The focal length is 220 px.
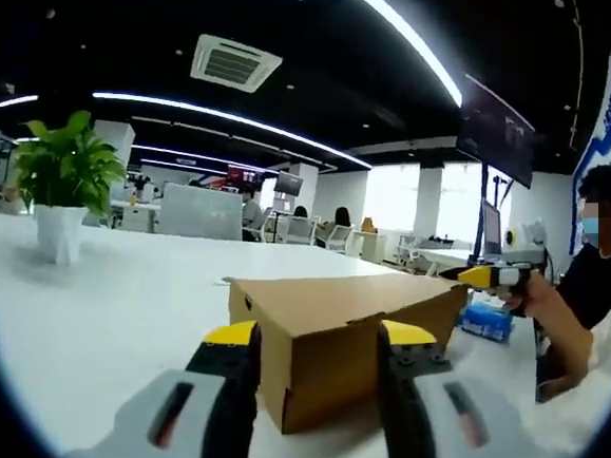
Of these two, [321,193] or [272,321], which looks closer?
[272,321]

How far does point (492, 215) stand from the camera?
733 millimetres

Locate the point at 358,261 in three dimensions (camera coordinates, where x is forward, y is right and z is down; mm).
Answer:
(1044, 255, 156)

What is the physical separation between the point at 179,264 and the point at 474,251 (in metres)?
1.174

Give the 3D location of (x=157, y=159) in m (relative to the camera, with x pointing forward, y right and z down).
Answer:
(4.970, -4.147, -1.911)

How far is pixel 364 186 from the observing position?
5629 millimetres

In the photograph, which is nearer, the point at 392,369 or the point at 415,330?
the point at 392,369

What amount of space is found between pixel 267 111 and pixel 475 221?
15.239 ft

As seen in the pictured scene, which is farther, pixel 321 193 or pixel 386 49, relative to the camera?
pixel 321 193

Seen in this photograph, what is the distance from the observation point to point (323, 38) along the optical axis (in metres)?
1.718

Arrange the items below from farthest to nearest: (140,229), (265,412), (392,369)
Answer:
(140,229)
(265,412)
(392,369)

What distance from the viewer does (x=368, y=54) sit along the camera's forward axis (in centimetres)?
187.4

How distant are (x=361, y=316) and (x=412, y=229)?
522.9cm

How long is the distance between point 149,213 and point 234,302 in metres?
3.047

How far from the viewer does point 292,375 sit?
116 millimetres

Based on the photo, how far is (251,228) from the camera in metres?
2.908

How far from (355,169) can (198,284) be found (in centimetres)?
589.7

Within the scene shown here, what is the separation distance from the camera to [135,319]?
0.231m

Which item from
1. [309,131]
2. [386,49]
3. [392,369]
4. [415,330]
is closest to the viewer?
[392,369]

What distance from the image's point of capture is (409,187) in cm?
490.2

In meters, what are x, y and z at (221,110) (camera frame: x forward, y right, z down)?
(3.506, -1.600, -2.209)

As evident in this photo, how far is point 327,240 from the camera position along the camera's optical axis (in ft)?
12.551

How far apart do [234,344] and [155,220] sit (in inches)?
127.73
